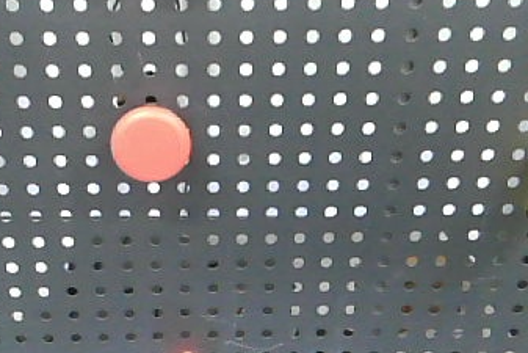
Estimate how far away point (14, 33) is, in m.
0.367
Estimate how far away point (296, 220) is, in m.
0.416
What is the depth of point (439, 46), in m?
0.378
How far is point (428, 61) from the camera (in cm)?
38.0
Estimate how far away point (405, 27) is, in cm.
37.3
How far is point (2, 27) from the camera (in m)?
0.367
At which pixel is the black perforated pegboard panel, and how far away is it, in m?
(61, 214), 0.410 m
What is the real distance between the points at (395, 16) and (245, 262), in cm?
15.0
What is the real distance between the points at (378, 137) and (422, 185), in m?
0.038
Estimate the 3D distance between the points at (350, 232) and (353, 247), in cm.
1.0
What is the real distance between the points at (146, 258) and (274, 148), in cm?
9.4
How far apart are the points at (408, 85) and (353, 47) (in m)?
0.035
